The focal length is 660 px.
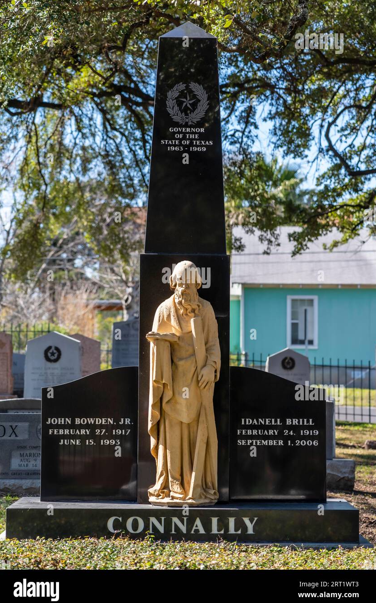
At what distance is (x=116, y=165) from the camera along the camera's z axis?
14.6 metres

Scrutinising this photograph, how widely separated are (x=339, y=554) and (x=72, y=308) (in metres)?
22.3

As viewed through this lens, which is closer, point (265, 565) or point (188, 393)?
point (265, 565)

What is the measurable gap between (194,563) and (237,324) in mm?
19416

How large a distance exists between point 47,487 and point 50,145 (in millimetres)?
10076

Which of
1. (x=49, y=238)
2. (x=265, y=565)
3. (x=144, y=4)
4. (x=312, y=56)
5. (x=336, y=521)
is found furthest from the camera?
(x=49, y=238)

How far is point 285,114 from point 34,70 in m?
4.78

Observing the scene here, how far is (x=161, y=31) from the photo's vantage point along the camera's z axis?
1112 centimetres

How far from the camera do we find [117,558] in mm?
5043

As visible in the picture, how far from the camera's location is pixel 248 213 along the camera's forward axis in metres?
15.2

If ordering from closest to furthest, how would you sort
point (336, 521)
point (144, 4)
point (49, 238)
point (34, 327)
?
1. point (336, 521)
2. point (144, 4)
3. point (34, 327)
4. point (49, 238)

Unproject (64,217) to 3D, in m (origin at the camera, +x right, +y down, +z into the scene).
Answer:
(-3.24, -2.22, 17.27)

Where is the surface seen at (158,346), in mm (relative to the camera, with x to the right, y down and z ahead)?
(-262, 409, 5916)

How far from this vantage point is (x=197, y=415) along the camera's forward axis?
594 centimetres

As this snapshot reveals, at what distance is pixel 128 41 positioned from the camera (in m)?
11.2

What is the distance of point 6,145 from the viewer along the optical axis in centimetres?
1363

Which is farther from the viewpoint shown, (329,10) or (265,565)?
(329,10)

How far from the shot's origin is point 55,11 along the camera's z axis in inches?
339

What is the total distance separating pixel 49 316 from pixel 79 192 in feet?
44.6

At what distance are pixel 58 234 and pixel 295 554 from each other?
25465mm

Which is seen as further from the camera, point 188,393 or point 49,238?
point 49,238

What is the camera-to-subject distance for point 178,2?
8249 millimetres
